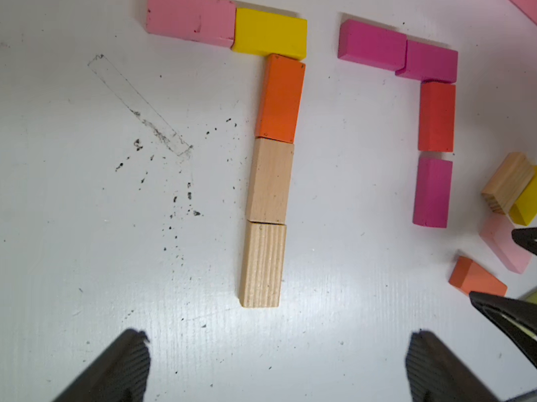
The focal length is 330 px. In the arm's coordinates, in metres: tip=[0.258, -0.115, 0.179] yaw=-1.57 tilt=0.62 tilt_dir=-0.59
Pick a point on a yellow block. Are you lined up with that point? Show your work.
Yellow block: pixel (267, 32)
Spot straight below the gripper: (198, 237)
Error right in the picture ≈ 0.047 m
Error up in the picture ≈ 0.144 m
Picture right, in the arm's axes = (cos(yaw), sin(yaw)) = (cos(-1.57), sin(-1.57)) = (0.001, -1.000)
Picture up, in the arm's axes = (-sin(yaw), cos(yaw)) = (1.000, 0.001)
Move = error right × picture right + error up × picture up = 0.047 × (0.001, -1.000) + 0.144 × (1.000, 0.001) = (0.144, -0.047) m
Target = tip + move = (0.258, -0.115) + (0.144, -0.047) = (0.402, -0.162) m
Length of the move = √(0.144² + (-0.047)²) = 0.151 m
Lined up (within 0.02 m)? 0.151 ≥ 0.02, so no
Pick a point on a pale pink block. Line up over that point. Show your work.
Pale pink block: pixel (193, 16)
Spot straight below the gripper: (198, 237)
Error right in the picture ≈ -0.007 m
Error up in the picture ≈ 0.148 m
Picture right, in the arm's axes = (cos(yaw), sin(yaw)) = (cos(-1.57), sin(-1.57)) = (0.001, -1.000)
Picture up, in the arm's axes = (-sin(yaw), cos(yaw)) = (1.000, 0.001)
Move = error right × picture right + error up × picture up = -0.007 × (0.001, -1.000) + 0.148 × (1.000, 0.001) = (0.148, 0.007) m
Target = tip + move = (0.258, -0.115) + (0.148, 0.007) = (0.406, -0.108) m
Length of the move = √(0.148² + 0.007²) = 0.148 m
Lined up before moving (within 0.02 m)? 0.148 ≥ 0.02, so no
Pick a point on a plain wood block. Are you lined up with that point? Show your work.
Plain wood block: pixel (263, 260)
Spot straight below the gripper: (198, 237)
Error right in the picture ≈ 0.047 m
Error up in the picture ≈ -0.017 m
Picture right, in the arm's axes = (cos(yaw), sin(yaw)) = (cos(-1.57), sin(-1.57)) = (0.001, -1.000)
Picture up, in the arm's axes = (-sin(yaw), cos(yaw)) = (1.000, 0.001)
Move = error right × picture right + error up × picture up = 0.047 × (0.001, -1.000) + (-0.017) × (1.000, 0.001) = (-0.017, -0.047) m
Target = tip + move = (0.258, -0.115) + (-0.017, -0.047) = (0.241, -0.162) m
Length of the move = √((-0.017)² + (-0.047)²) = 0.050 m
Lined up (within 0.02 m)? 0.050 ≥ 0.02, so no
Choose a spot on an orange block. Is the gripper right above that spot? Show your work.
Orange block: pixel (283, 82)
Spot straight below the gripper: (198, 237)
Error right in the picture ≈ 0.060 m
Error up in the picture ≈ 0.110 m
Picture right, in the arm's axes = (cos(yaw), sin(yaw)) = (cos(-1.57), sin(-1.57)) = (0.001, -1.000)
Picture up, in the arm's axes = (-sin(yaw), cos(yaw)) = (1.000, 0.001)
Move = error right × picture right + error up × picture up = 0.060 × (0.001, -1.000) + 0.110 × (1.000, 0.001) = (0.110, -0.060) m
Target = tip + move = (0.258, -0.115) + (0.110, -0.060) = (0.368, -0.175) m
Length of the move = √(0.110² + (-0.060)²) = 0.125 m
Lined up (within 0.02 m)? 0.125 ≥ 0.02, so no
